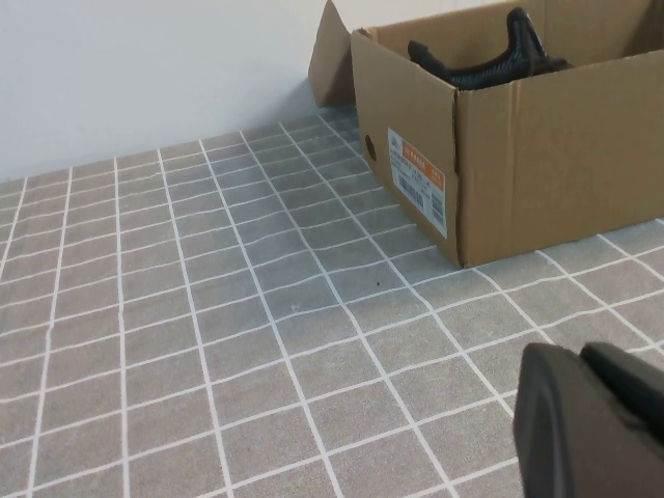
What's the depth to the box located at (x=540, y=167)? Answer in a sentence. In this image, the depth of the box located at (x=540, y=167) is roughly 406 millimetres.
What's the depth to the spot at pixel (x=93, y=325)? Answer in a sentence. In this image, the depth of the spot at pixel (x=93, y=325) is roughly 437 millimetres.
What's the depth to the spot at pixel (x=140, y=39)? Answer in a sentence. In this image, the depth of the spot at pixel (x=140, y=39) is roughly 670 millimetres.
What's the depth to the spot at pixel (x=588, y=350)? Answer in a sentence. In this image, the depth of the spot at pixel (x=588, y=350) is roughly 107 millimetres.
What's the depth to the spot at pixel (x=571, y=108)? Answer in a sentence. In this image, the depth of the spot at pixel (x=571, y=108) is roughly 390 millimetres.
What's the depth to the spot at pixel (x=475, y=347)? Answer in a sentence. In this image, the depth of the spot at pixel (x=475, y=347) is roughly 367 millimetres.
